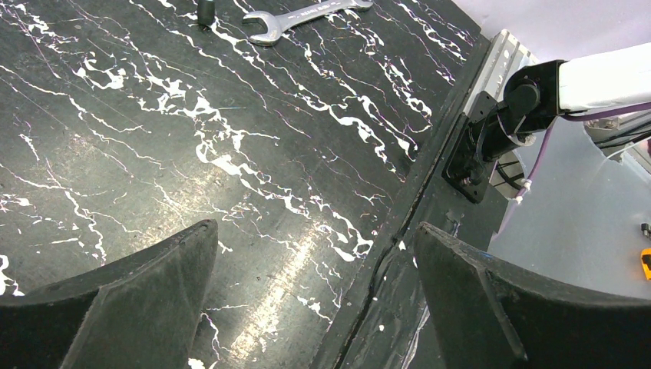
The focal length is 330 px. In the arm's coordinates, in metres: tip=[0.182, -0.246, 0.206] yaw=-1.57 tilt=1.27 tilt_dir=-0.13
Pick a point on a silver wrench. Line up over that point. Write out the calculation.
Silver wrench: pixel (279, 23)
Spot straight below the gripper: (236, 273)
Offset right in the image ≈ 0.022 m
Offset up in the image ≈ 0.309 m
Image right, in the arm's axes = (cos(yaw), sin(yaw)) = (cos(-1.57), sin(-1.57)) = (0.001, -1.000)
Image up, in the arm's axes = (-sin(yaw), cos(yaw)) = (1.000, 0.001)
Move = offset right × image right + offset up × image up = 0.022 × (0.001, -1.000) + 0.309 × (1.000, 0.001) = (0.309, -0.022) m
Target = tip + move = (0.182, -0.246) + (0.309, -0.022) = (0.491, -0.268) m
Distance to move = √(0.309² + (-0.022)²) = 0.310 m
Already lined up (within 0.02 m)? 0.310 ≥ 0.02, so no
